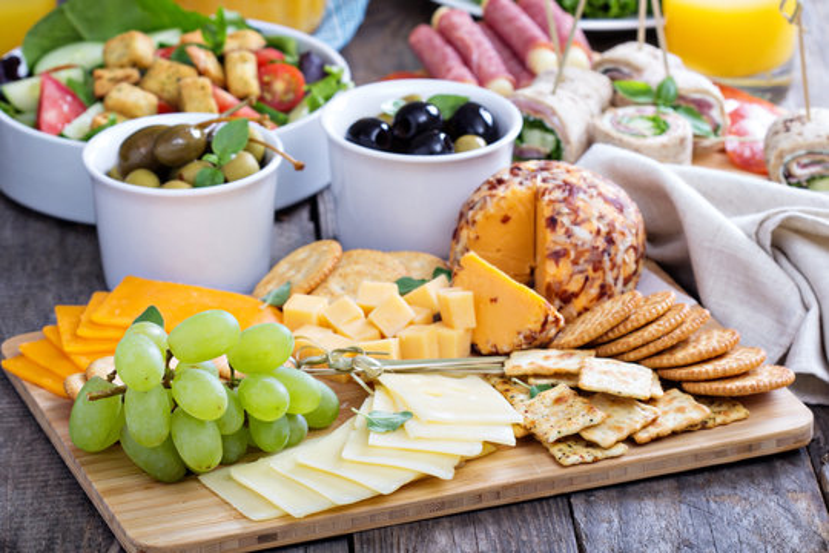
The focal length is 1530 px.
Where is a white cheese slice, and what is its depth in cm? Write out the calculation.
Position in the image: (452, 398)
Opposite edges: (379, 380), (522, 418)
Apparent size = √((522 − 379)² + (418 − 380)²) = 148 px
True size ≈ 6.8 cm
Distance from the camera = focal length × true size ÷ apparent size = 1530 × 6.8 ÷ 148 = 70.3 cm
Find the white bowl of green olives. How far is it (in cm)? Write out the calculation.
Position in the image: (184, 198)
Opposite edges: (91, 178), (272, 217)
Apparent size = √((272 − 91)² + (217 − 178)²) = 185 px
True size ≈ 10.0 cm
Distance from the camera = focal length × true size ÷ apparent size = 1530 × 10.0 ÷ 185 = 82.7 cm
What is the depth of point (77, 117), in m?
0.923
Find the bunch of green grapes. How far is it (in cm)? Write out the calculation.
Position in the image: (198, 395)
Opposite edges: (72, 410), (327, 386)
Apparent size = √((327 − 72)² + (410 − 386)²) = 256 px
True size ≈ 11.3 cm
Distance from the camera = focal length × true size ÷ apparent size = 1530 × 11.3 ÷ 256 = 67.5 cm
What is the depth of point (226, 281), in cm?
84.3
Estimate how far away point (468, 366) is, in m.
0.753
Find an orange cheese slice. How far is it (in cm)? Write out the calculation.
Position in the image: (505, 309)
Opposite edges: (461, 266), (542, 344)
Apparent size = √((542 − 461)² + (344 − 266)²) = 112 px
True size ≈ 5.6 cm
Distance from the camera = focal length × true size ÷ apparent size = 1530 × 5.6 ÷ 112 = 76.5 cm
